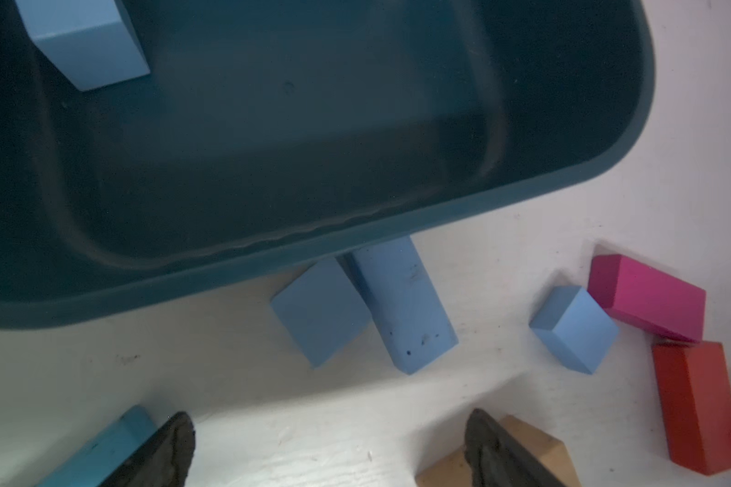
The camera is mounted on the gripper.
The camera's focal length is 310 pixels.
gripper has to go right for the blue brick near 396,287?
yes

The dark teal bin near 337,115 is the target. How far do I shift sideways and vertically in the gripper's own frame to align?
Aligning the claw with the dark teal bin near 337,115 in the gripper's own frame takes 0.003 metres to the right and 0.075 metres up.

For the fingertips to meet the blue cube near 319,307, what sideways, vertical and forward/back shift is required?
Move the gripper 0.005 metres to the left, 0.017 metres up and 0.035 metres forward.

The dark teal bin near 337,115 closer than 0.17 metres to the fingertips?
yes

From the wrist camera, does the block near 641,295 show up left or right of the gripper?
Right.

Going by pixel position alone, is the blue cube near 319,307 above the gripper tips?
Yes.

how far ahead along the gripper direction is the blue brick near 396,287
Roughly 0.054 metres ahead of the tips.

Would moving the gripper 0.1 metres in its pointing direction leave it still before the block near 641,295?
no

